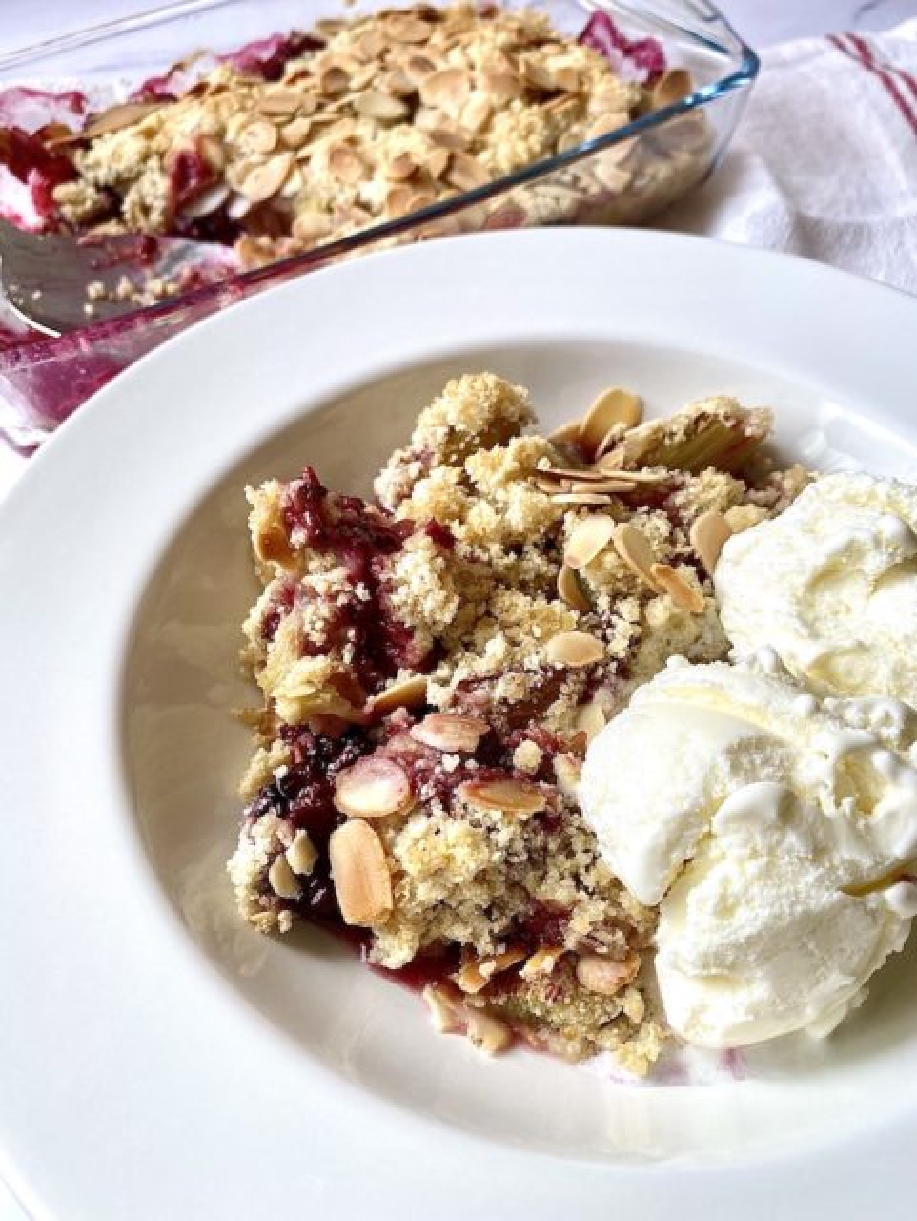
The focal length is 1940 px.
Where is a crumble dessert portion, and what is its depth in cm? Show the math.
Pixel: (481, 693)
Edges: (412, 979), (601, 395)
Apparent size = sqrt((601 - 412)^2 + (979 - 395)^2) = 614 px
Actual size: about 10.0 cm
Depth = focal length * actual size / apparent size = 1940 * 10.0 / 614 = 31.6 cm
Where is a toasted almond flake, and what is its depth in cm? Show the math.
Pixel: (359, 874)
Edges: (351, 819), (370, 926)
Apparent size = sqrt((370 - 351)^2 + (926 - 819)^2) = 109 px
Actual size: about 1.7 cm
Depth = focal length * actual size / apparent size = 1940 * 1.7 / 109 = 30.3 cm
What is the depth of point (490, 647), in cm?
31.8
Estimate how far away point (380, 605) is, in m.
0.32
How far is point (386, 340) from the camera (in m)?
0.37
